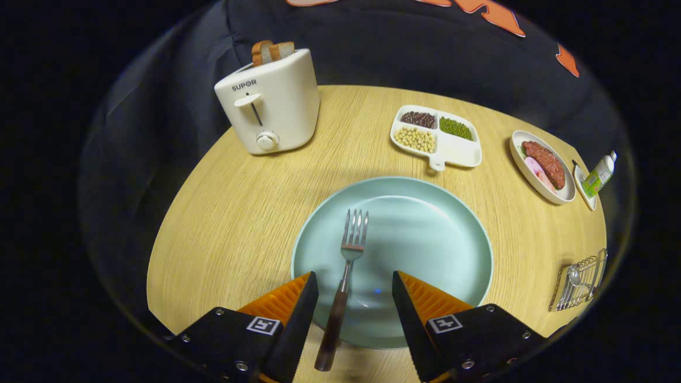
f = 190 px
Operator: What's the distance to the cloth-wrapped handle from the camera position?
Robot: I can't find the cloth-wrapped handle in this picture.
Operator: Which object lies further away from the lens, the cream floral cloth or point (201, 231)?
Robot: I don't see the cream floral cloth anywhere in the frame.
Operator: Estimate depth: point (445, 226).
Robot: I'd estimate 199 millimetres.
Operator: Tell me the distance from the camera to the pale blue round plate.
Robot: About 197 millimetres.
